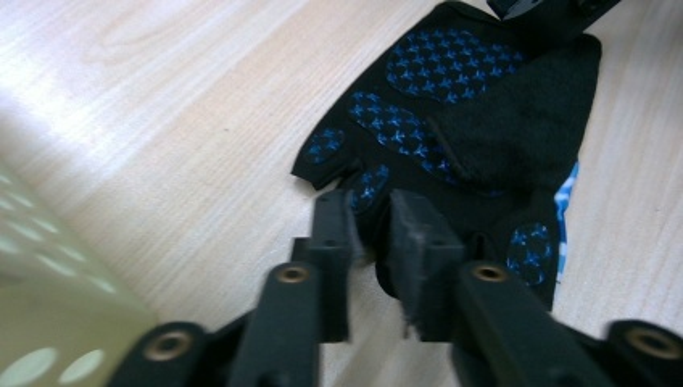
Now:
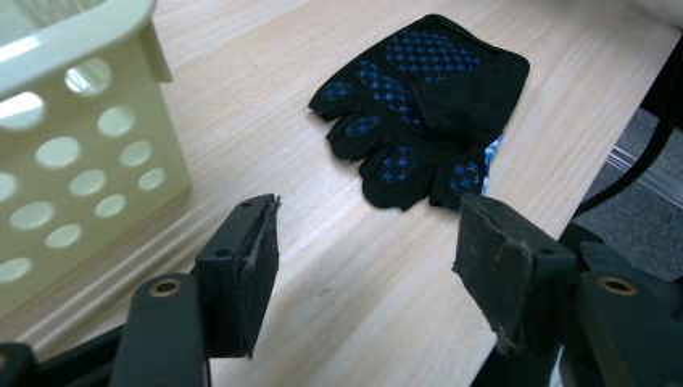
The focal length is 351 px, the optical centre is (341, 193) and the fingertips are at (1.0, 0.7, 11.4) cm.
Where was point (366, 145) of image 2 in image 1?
[379, 221]
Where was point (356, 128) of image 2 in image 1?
[361, 194]
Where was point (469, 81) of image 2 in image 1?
[512, 93]
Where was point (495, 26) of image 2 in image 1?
out of view
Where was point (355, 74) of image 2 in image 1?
[348, 114]
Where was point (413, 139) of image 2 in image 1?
[440, 195]
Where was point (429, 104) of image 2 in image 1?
[457, 142]
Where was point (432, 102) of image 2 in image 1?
[461, 139]
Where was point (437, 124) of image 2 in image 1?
[474, 173]
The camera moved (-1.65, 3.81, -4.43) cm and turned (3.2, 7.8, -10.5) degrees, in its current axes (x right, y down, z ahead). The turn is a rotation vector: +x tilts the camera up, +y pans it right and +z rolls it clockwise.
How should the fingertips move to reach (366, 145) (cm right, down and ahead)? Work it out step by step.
Match in image 1: (379, 221)
Lens distortion: small
Corrected for the turn = (379, 221) rotated by (-3.2, -7.8, 10.5) degrees = (324, 243)
Disparity in y = 243 - 145 = 98 px
Pixels from centre = 243 - 193 = 50 px
Depth = (focal length · move down - pixels from centre · move ahead) / disparity = (351 · 3.81 - 50 · (-4.43)) / 98 = (1337.31 - (-221.5)) / 98 = 1558.81 / 98 = 15.9 cm
Right of the camera = (x - centre x) · depth / focal length = (366 - 341) · 15.9 / 351 = 1.1 cm
Down from the camera = (y - centre y) · depth / focal length = (145 - 193) · 15.9 / 351 = -2.2 cm
Offset = (right, down, depth) - fingertips = (1.1, -2.2, 15.9) - (1.0, 0.7, 11.4) = (0.1, -2.9, 4.5) cm
Between the fingers? no
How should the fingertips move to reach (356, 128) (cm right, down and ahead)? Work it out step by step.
Match in image 1: (361, 194)
Lens distortion: small
Corrected for the turn = (361, 194) rotated by (-3.2, -7.8, 10.5) degrees = (311, 213)
Disparity in y = 213 - 128 = 85 px
Pixels from centre = 213 - 193 = 20 px
Depth = (focal length · move down - pixels from centre · move ahead) / disparity = (351 · 3.81 - 20 · (-4.43)) / 85 = (1337.31 - (-88.6)) / 85 = 1425.91 / 85 = 16.8 cm
Right of the camera = (x - centre x) · depth / focal length = (356 - 341) · 16.8 / 351 = 0.7 cm
Down from the camera = (y - centre y) · depth / focal length = (128 - 193) · 16.8 / 351 = -3.1 cm
Offset = (right, down, depth) - fingertips = (0.7, -3.1, 16.8) - (1.0, 0.7, 11.4) = (-0.3, -3.8, 5.4) cm
Between the fingers? no
